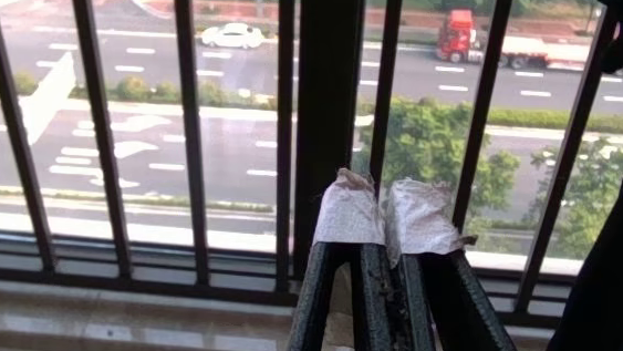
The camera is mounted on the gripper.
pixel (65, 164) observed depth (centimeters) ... 110.0
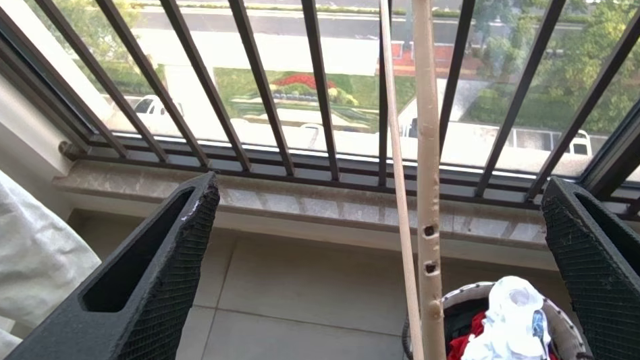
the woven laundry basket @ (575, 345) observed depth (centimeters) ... 92.8
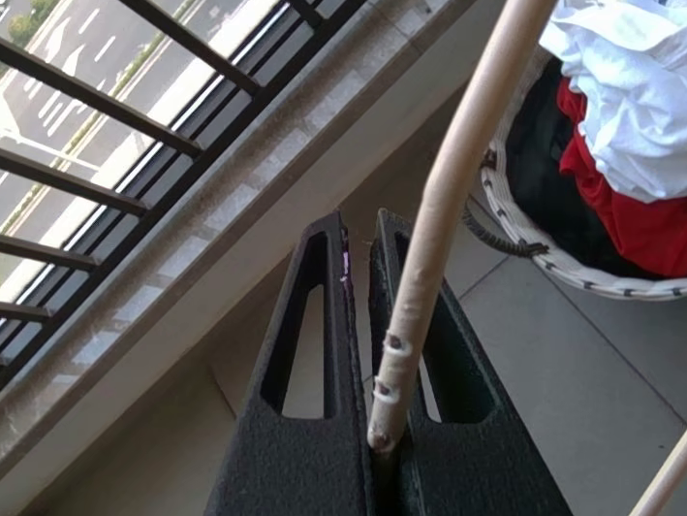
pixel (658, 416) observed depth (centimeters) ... 91.3
